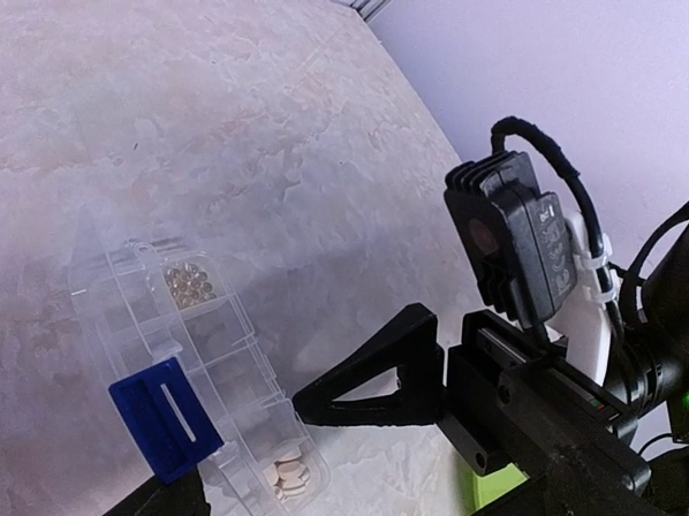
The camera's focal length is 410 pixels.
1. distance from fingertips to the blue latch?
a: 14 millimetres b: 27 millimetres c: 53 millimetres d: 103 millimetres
c
